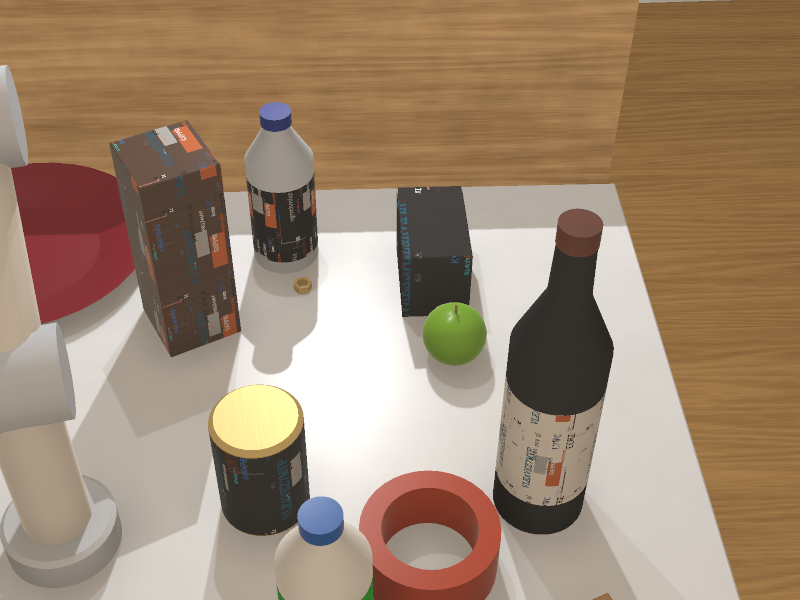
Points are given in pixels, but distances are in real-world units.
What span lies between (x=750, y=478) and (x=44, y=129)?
57.30 inches

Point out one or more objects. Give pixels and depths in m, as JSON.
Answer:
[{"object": "bottle", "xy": [323, 556], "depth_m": 0.735}]

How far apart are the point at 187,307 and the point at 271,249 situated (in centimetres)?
13.1

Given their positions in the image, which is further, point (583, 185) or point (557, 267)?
point (583, 185)

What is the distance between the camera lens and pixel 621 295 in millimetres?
1129

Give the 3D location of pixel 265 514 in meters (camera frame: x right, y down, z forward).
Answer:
(-0.107, 0.171, 0.892)

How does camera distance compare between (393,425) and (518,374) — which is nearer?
(518,374)

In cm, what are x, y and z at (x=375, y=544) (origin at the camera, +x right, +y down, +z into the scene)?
(-1.9, 18.7, 85.6)

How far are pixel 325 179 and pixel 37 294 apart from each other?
36.8 cm

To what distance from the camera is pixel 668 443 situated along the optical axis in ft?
3.253

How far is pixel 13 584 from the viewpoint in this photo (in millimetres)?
882

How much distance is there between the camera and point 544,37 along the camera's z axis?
120.3cm

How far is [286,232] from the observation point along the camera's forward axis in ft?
3.645

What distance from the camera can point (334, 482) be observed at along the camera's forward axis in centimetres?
95.7

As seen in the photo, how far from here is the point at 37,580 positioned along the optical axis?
87.0 cm

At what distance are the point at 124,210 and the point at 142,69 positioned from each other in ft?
0.844

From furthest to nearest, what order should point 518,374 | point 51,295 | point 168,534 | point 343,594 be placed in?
point 51,295, point 168,534, point 518,374, point 343,594

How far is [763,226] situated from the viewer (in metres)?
2.641
